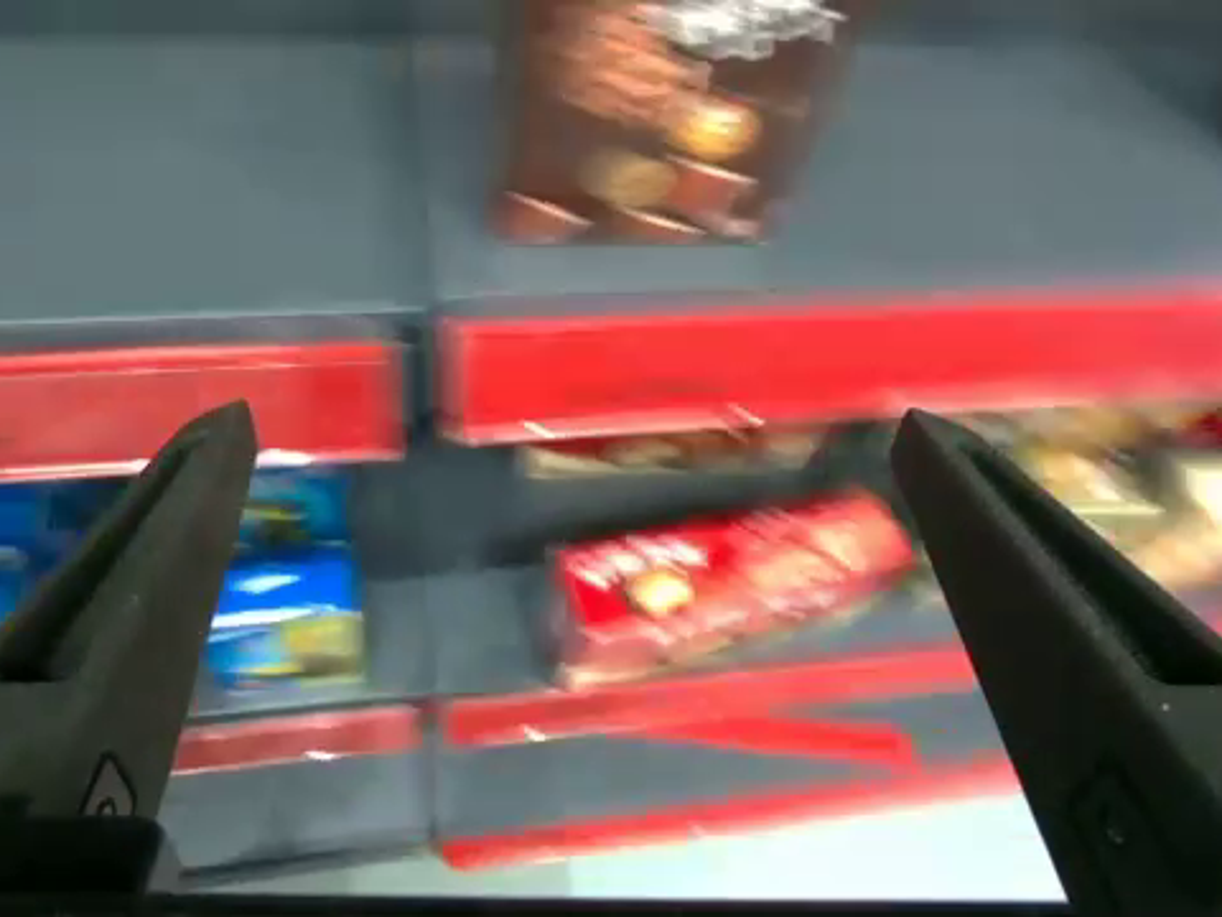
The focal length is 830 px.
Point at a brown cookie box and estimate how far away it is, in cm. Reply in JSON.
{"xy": [663, 126], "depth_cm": 23.6}
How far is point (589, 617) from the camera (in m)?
0.55
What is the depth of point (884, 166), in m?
0.31
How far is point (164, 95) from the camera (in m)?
0.30
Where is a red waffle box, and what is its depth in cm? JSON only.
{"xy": [673, 589], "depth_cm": 55.6}
